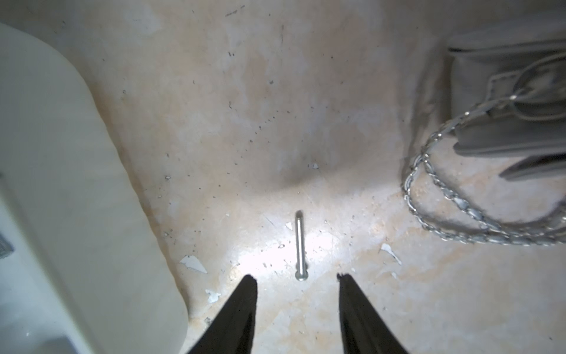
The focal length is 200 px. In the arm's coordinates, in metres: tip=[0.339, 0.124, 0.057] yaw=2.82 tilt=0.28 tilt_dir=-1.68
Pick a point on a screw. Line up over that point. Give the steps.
Screw: pixel (301, 274)
Where the gripper would land: (291, 238)
Gap right in the picture ~ 0.008 m
Gap up in the picture ~ -0.028 m
Picture right, in the arm's axes = (cos(yaw), sin(yaw)) = (cos(2.82), sin(2.82)) = (-0.949, 0.316)
Picture up, in the arm's axes = (-sin(yaw), cos(yaw)) = (-0.316, -0.949)
Move = gap right * picture right + gap up * picture up = 0.008 * (-0.949, 0.316) + (-0.028) * (-0.316, -0.949) = (0.001, 0.029) m
Target = tip + move = (0.339, 0.124) + (0.001, 0.029) = (0.340, 0.153) m
Distance to move = sqrt(0.001**2 + 0.029**2) = 0.029 m
Lined up before moving (within 0.02 m)? 0.029 >= 0.02, so no
